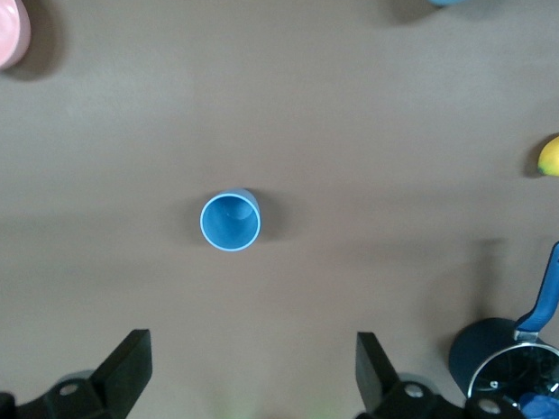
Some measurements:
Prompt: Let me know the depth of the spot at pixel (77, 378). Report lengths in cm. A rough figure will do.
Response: 11 centimetres.

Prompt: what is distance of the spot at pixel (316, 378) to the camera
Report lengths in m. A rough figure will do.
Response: 0.64 metres.

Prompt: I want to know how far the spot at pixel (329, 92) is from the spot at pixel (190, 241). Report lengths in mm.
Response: 320 millimetres.

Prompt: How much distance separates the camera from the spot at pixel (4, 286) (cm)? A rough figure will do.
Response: 59 centimetres.

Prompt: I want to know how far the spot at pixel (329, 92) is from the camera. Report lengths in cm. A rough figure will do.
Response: 52 centimetres.

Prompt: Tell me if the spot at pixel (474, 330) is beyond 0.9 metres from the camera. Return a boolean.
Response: False

